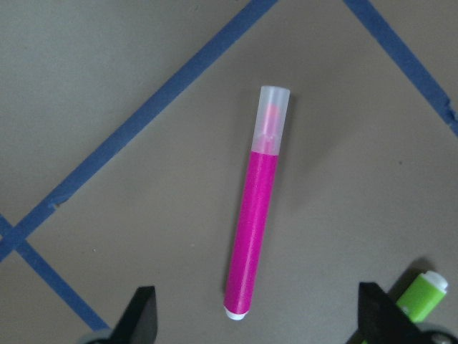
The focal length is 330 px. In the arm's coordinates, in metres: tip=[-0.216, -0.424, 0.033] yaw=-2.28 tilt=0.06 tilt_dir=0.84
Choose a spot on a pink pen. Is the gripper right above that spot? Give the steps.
Pink pen: at (274, 97)
Spot straight below the gripper: (255, 271)
Gap right in the picture ≈ 0.012 m
Gap up in the picture ≈ 0.097 m
Picture right, in the arm's axes = (cos(yaw), sin(yaw)) = (cos(-2.28), sin(-2.28)) = (-0.651, -0.759)
Picture up, in the arm's axes = (-sin(yaw), cos(yaw)) = (0.759, -0.651)
Move = gap right × picture right + gap up × picture up = 0.012 × (-0.651, -0.759) + 0.097 × (0.759, -0.651) = (0.066, -0.072) m
Goal = tip + move = (-0.216, -0.424) + (0.066, -0.072) = (-0.150, -0.496) m
Length of the move = √(0.066² + (-0.072)²) = 0.098 m
Lined up (within 0.02 m)? 0.098 ≥ 0.02, so no
